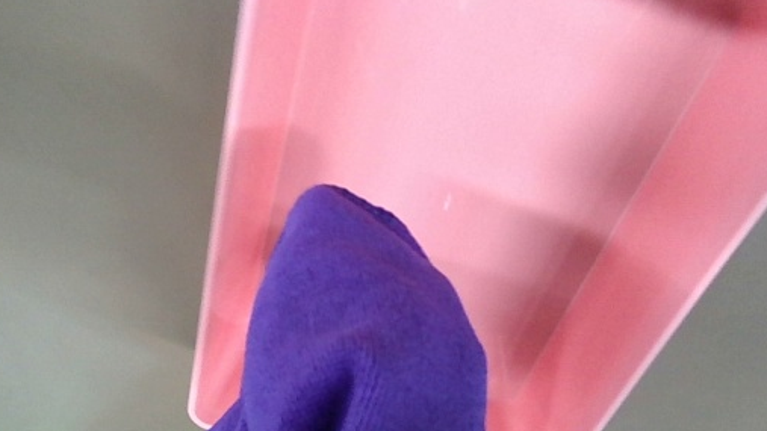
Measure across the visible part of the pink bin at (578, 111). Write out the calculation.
Actual span ≈ 24.7 cm
Edges: (222, 159), (746, 230)
Span in pixels = √((746 - 222)² + (230 - 159)²) = 529 px
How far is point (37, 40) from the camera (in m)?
0.357
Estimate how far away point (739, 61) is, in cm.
29.7
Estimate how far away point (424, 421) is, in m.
0.119
